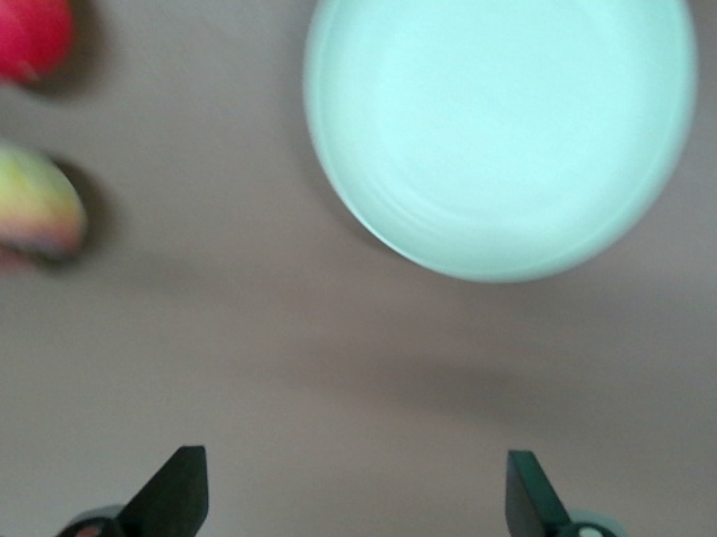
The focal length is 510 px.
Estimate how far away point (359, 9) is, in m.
0.303
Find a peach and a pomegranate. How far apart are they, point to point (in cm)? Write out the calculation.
Peach: at (21, 209), depth ~ 27.4 cm
Pomegranate: at (15, 17), depth ~ 25.9 cm
Difference in the image plane ~ 9.7 cm
Depth difference = 27.4 - 25.9 = 1.5 cm
Distance = sqrt(difference in the image plane**2 + depth difference**2) = sqrt(9.7**2 + 1.5**2) = 9.8 cm
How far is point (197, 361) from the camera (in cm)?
37.1
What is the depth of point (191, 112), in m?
0.328
